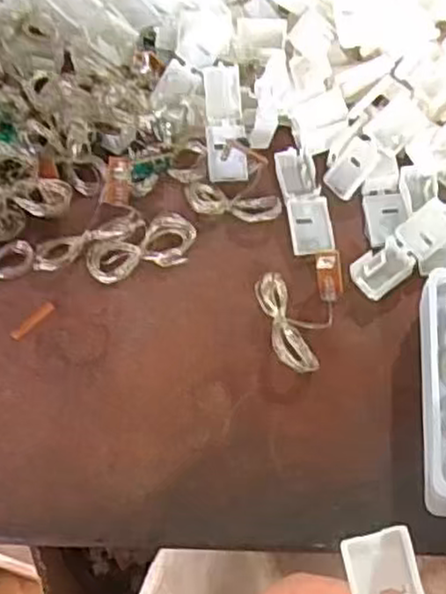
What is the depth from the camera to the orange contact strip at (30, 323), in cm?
32.1
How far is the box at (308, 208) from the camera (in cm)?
34.0
